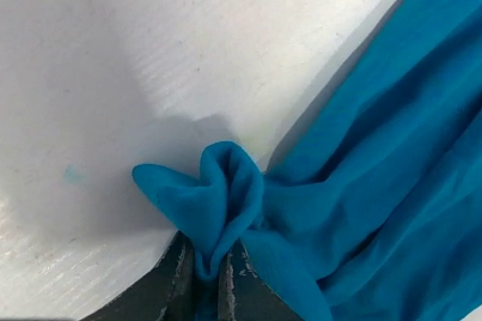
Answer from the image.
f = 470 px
distance from camera to the teal fabric at x=465, y=139?
0.178 m.
how much left or right till im lined up with the teal fabric at x=465, y=139
Right: 0.095 m.
